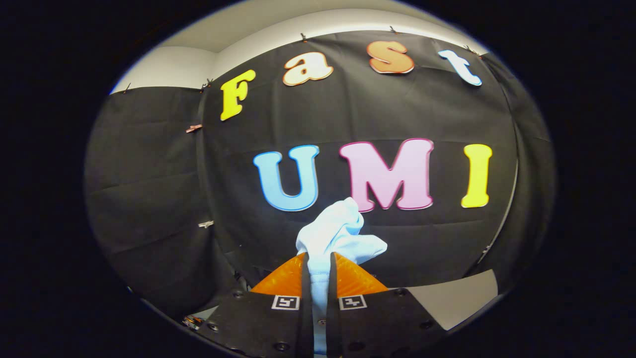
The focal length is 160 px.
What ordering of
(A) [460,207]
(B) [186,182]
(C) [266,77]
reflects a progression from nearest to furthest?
1. (A) [460,207]
2. (C) [266,77]
3. (B) [186,182]

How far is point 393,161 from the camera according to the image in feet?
1.865

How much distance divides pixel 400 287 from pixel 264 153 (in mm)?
1095

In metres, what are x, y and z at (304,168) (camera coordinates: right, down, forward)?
(-0.075, -0.086, 0.690)

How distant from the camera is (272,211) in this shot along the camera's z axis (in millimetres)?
802

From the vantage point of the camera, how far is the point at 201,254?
80.7 cm

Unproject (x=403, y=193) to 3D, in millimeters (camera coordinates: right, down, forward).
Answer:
(318, 35, 581)

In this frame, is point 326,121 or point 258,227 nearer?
point 326,121

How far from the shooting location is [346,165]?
0.633 metres

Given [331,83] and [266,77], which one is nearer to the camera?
[331,83]

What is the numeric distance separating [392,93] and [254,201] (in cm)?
88.5

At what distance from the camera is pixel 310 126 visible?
0.640 metres

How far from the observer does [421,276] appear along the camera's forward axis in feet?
1.984

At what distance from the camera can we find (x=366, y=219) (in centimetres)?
65.5

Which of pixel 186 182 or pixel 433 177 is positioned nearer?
pixel 433 177

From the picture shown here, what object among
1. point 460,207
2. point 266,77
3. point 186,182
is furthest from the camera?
point 186,182

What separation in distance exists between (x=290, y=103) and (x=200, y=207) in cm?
93.4

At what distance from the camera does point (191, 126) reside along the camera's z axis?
2.583ft

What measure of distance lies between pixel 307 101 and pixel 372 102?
0.909 ft

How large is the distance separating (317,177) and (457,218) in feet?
2.186

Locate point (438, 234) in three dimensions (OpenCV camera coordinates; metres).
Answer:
(0.515, 0.247, 0.554)

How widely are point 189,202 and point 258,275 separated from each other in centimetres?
79.8

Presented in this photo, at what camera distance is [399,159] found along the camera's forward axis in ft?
1.833
